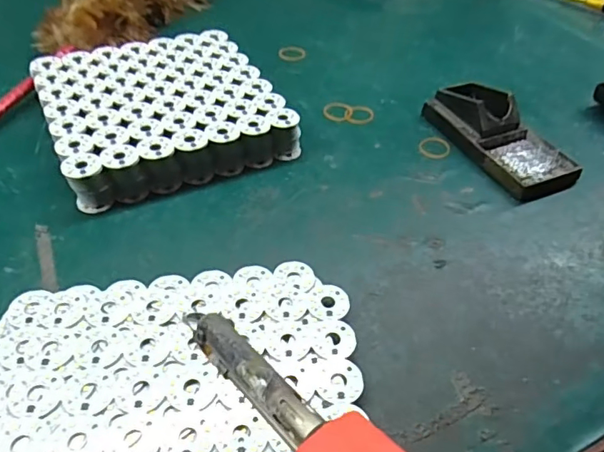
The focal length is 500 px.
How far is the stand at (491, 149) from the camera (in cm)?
52.2
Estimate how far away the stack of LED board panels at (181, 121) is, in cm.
51.3
